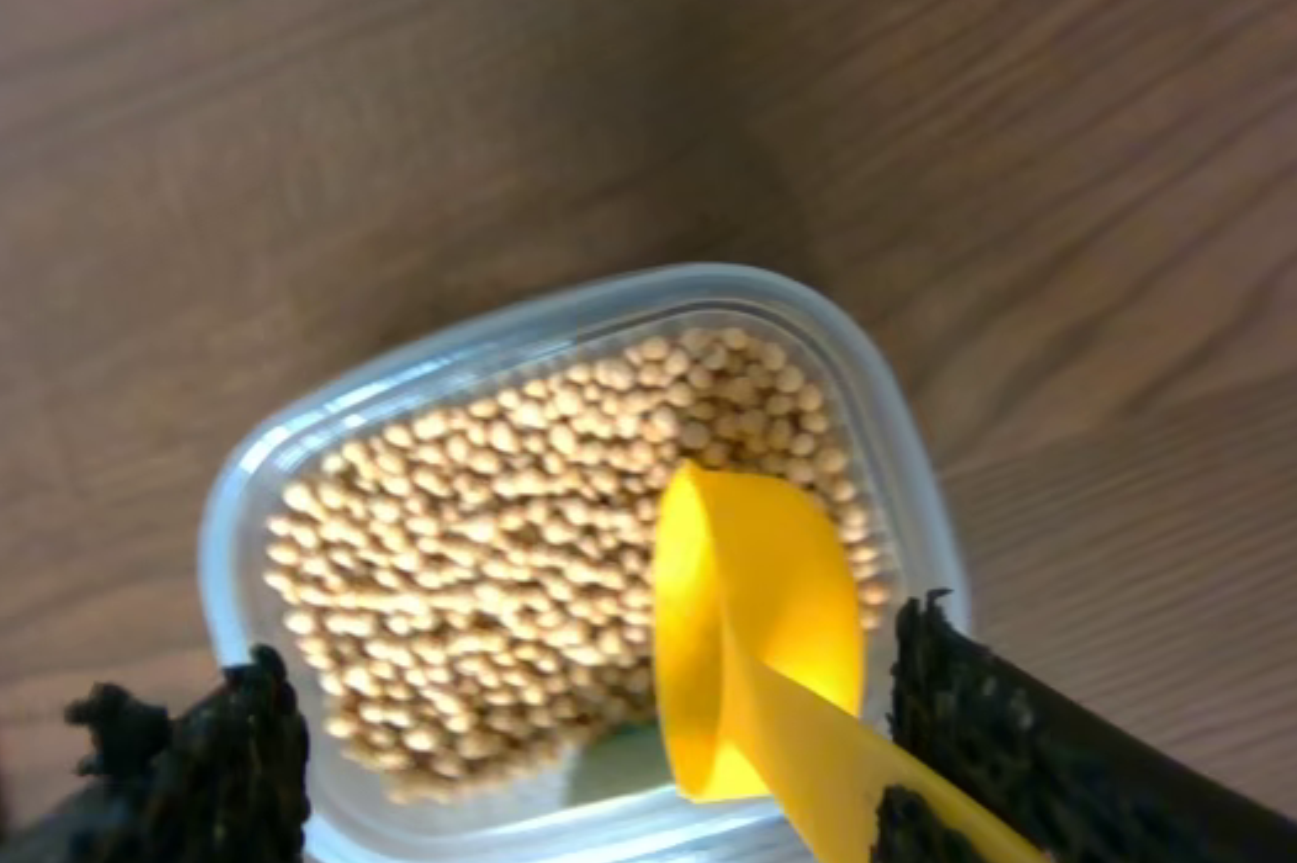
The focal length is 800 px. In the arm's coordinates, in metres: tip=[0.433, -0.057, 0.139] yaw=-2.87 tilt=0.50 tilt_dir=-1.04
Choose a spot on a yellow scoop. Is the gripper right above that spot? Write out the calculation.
Yellow scoop: at (755, 588)
Where the gripper would land: (629, 588)
Error right in the picture: about 0.027 m
Error up in the picture: about 0.008 m
Picture right, in the arm's axes = (cos(yaw), sin(yaw)) = (cos(-2.87), sin(-2.87)) = (-0.963, -0.268)
Picture up, in the arm's axes = (-sin(yaw), cos(yaw)) = (0.268, -0.963)
Move = error right * picture right + error up * picture up = 0.027 * (-0.963, -0.268) + 0.008 * (0.268, -0.963) = (-0.024, -0.015) m
New position = tip + move = (0.433, -0.057) + (-0.024, -0.015) = (0.409, -0.072) m
Length of the move = sqrt((-0.024)^2 + (-0.015)^2) = 0.028 m
Lined up (within 0.02 m)? 0.028 >= 0.02, so no
